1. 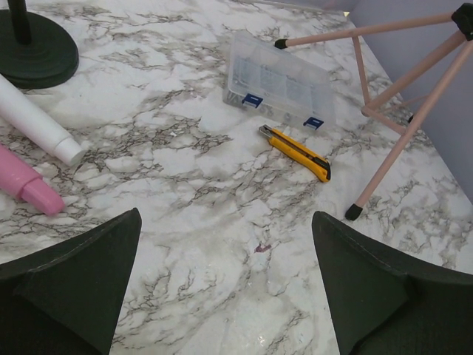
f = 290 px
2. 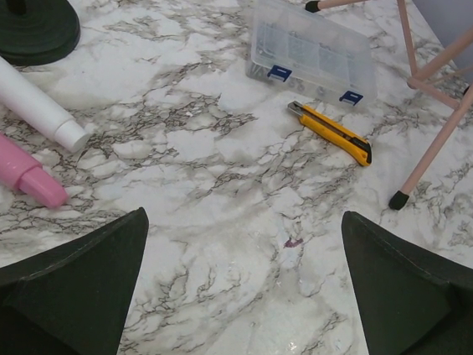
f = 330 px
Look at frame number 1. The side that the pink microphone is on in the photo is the left.
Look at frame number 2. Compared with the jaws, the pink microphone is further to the left in the image.
